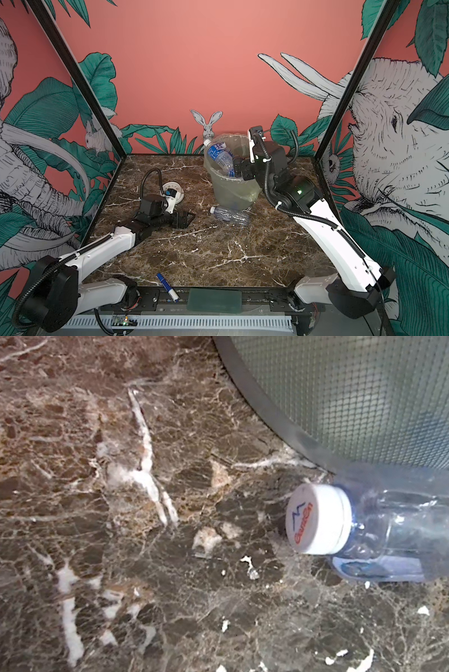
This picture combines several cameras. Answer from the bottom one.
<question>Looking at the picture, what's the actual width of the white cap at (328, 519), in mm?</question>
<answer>Best guess: 34 millimeters.</answer>
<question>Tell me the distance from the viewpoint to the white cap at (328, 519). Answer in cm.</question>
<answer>That's 19.9 centimeters.</answer>
